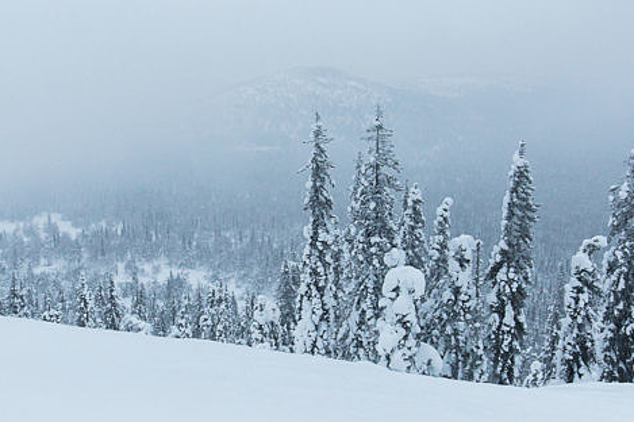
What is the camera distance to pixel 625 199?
71.6 ft

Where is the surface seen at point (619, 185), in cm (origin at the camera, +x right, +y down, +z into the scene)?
(1356, -114, 2240)

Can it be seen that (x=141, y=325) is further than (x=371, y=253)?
Yes

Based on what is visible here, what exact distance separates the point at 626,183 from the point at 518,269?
19.4 ft

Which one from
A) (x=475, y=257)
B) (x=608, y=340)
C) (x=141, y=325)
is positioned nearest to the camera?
(x=608, y=340)

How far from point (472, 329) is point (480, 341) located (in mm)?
1306

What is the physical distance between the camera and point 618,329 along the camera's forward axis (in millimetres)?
22368

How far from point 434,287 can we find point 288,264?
1778 cm

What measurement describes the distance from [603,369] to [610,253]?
5.20m

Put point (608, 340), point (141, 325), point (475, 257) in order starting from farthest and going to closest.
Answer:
point (141, 325) → point (475, 257) → point (608, 340)

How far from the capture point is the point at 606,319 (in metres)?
22.6

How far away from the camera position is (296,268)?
4391 centimetres

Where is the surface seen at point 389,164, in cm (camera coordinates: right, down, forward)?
(334, -214, 2262)

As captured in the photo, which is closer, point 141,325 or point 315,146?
point 315,146

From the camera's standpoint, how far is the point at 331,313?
24.9 m

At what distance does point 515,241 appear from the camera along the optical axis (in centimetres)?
2308

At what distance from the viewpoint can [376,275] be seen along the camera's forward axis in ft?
76.1

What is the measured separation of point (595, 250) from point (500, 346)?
6723 millimetres

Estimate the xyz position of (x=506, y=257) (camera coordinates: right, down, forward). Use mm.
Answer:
(8857, 2160, 23427)

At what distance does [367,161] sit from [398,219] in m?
3.26

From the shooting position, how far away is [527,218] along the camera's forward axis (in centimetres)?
2296

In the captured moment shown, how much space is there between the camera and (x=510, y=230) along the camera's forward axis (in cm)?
2301

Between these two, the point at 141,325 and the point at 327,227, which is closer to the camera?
the point at 327,227
